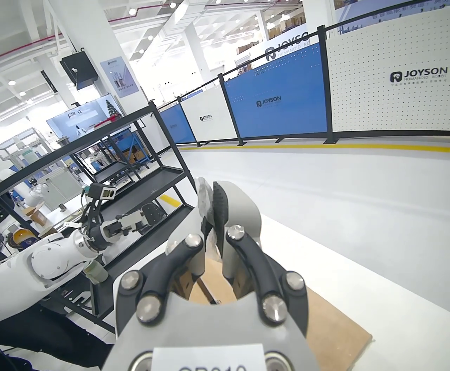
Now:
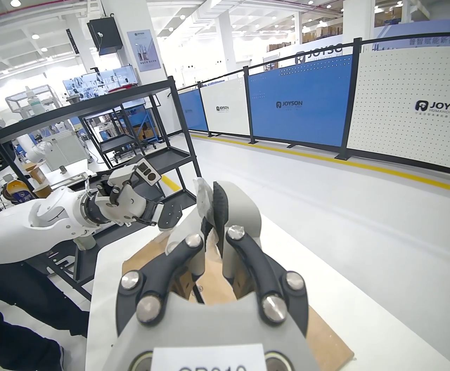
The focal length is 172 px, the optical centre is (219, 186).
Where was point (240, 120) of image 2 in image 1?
[225, 125]
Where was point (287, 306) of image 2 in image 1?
on the gripper
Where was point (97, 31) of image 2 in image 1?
[71, 67]
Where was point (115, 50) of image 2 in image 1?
[91, 82]
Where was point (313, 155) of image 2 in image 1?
[303, 144]
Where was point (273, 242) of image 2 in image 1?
[280, 241]
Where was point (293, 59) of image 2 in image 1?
[264, 58]
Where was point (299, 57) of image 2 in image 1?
[269, 54]
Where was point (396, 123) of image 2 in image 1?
[375, 98]
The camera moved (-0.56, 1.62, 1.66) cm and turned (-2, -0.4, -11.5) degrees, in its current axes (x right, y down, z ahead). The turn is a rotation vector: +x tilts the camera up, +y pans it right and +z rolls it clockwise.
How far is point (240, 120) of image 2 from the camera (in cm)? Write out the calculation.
In image 1: (225, 125)
Lens distortion: small
With the camera's turn undone = (225, 125) rotated by (2, 0.4, 11.5) degrees = (239, 121)
Disparity in x = 239 - 240 = -1 px, too small to triangulate
Depth by eye ≈ 307.3 cm
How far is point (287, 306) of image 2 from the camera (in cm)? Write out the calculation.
In image 1: it moves with the camera, so can't triangulate
Depth by eye ≈ 6.1 cm
